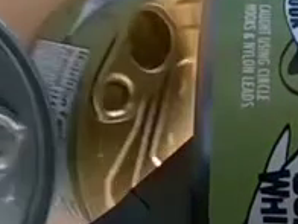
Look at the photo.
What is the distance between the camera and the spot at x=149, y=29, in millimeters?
Looks like 120 mm.

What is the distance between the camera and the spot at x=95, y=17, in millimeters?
Looks like 135 mm.

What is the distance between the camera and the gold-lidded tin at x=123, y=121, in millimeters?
Looks like 121 mm.

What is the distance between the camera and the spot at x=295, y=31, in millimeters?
Looks like 79 mm.

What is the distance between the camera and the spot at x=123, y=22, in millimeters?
Looks like 125 mm.

